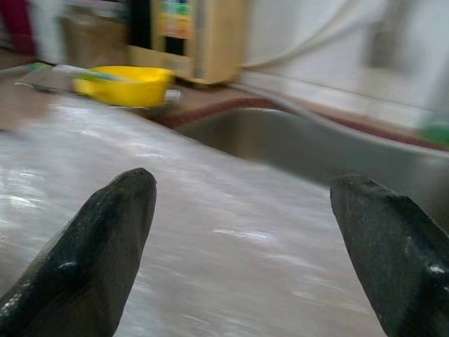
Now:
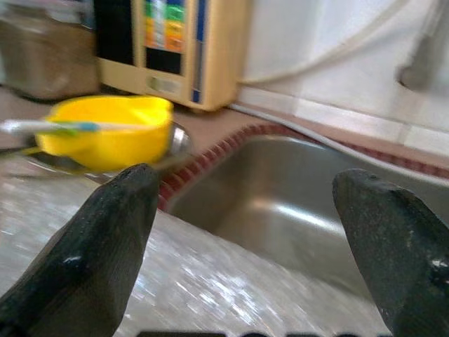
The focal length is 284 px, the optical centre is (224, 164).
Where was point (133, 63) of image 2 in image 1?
[151, 47]
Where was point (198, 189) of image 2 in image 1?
[186, 135]
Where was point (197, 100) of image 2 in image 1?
[198, 76]
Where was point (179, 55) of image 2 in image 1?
[186, 41]
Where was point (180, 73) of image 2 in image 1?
[187, 55]
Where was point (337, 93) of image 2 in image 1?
[317, 74]
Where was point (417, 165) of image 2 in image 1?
[372, 131]
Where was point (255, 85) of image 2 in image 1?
[252, 69]
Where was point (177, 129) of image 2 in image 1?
[172, 89]
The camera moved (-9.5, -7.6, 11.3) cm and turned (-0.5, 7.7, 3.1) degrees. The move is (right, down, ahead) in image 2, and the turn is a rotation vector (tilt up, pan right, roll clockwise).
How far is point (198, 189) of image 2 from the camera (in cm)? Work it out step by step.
In image 1: (186, 135)
Lens distortion: small
Corrected for the turn = (186, 135) rotated by (0.5, -7.7, -3.1) degrees = (145, 135)
Shift in y = 135 - 189 = -54 px
Pixels from centre = 135 - 164 = -29 px
Depth = (focal length × move down - pixels from centre × move ahead) / shift = (284 × (-7.6) - (-29) × 11.3) / (-54) = (-2158.4 - (-327.7)) / (-54) = -1830.7 / (-54) = 33.9 cm
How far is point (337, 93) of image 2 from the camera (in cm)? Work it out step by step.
In image 1: (317, 74)
Lens distortion: small
Corrected for the turn = (317, 74) rotated by (0.5, -7.7, -3.1) degrees = (272, 71)
Shift in x = 272 - 337 = -65 px
Pixels from centre = 272 - 224 = 48 px
Depth = (focal length × move right - pixels from centre × move ahead) / shift = (284 × (-9.5) - 48 × 11.3) / (-65) = (-2698 - 542.4) / (-65) = -3240.4 / (-65) = 49.9 cm
